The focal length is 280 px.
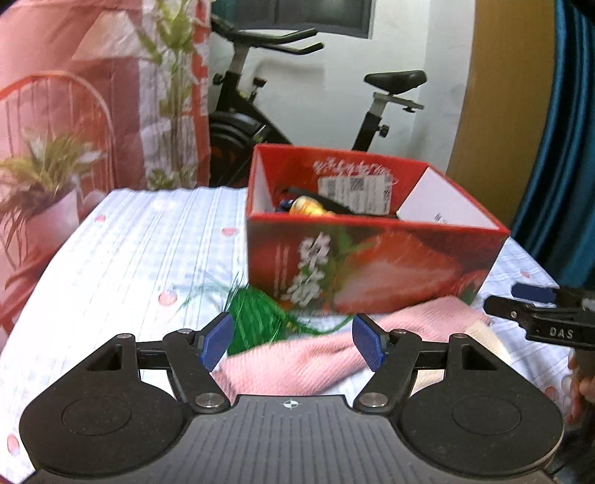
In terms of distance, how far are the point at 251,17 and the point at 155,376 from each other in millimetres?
1614

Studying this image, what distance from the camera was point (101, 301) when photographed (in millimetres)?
287

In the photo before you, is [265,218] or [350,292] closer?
[265,218]

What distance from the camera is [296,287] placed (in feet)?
0.912

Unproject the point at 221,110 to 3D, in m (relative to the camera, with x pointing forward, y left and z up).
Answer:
(1.020, 0.293, 0.590)

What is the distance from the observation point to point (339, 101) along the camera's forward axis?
1182mm

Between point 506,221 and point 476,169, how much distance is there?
0.778 feet

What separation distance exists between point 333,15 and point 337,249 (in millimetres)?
1443

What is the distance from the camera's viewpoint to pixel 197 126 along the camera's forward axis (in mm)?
881

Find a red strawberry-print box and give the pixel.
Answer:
(372, 261)

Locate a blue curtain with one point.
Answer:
[565, 149]

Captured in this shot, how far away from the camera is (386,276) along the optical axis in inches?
10.94

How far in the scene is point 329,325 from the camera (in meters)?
0.298

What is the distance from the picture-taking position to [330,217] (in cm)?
23.5

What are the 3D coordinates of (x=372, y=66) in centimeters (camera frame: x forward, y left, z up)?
(106.1, -37.6, 88.0)

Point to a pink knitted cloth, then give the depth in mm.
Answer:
[334,357], 238 mm

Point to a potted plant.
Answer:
[41, 178]

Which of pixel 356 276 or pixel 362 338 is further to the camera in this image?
pixel 356 276

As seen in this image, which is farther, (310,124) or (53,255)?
(310,124)

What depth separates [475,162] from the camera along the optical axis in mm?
689

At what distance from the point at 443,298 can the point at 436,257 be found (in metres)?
0.072

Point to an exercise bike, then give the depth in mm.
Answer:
(240, 98), 979 mm

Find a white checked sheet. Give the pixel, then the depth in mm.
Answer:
[129,261], 355 mm
